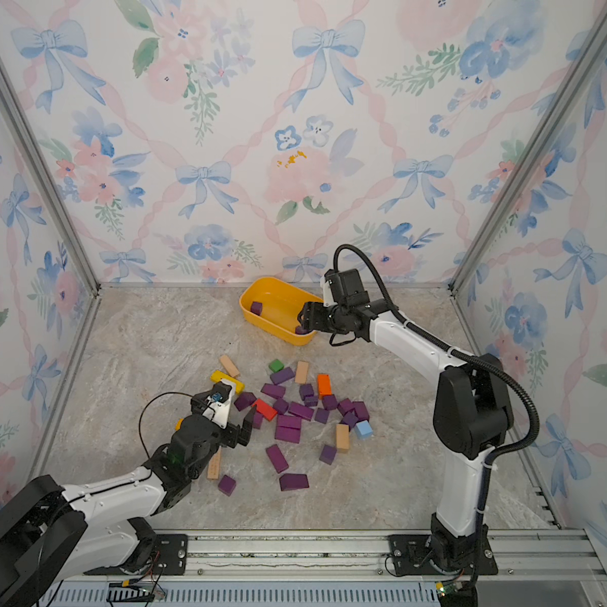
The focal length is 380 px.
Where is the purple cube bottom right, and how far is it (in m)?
(327, 456), 0.864 m
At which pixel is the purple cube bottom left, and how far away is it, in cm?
(226, 484), 82.5 cm
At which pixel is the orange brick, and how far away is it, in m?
(324, 382), 0.995 m
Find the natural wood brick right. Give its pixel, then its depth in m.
(343, 431), 0.904 m
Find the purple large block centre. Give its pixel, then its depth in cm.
(289, 428), 91.5 cm
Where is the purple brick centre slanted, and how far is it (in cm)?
(297, 410), 95.6 cm
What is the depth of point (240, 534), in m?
0.789
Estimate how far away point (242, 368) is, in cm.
103.7
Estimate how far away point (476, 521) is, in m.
0.624
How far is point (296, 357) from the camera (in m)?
1.063
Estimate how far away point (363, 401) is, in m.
0.975
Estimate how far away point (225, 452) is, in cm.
89.2
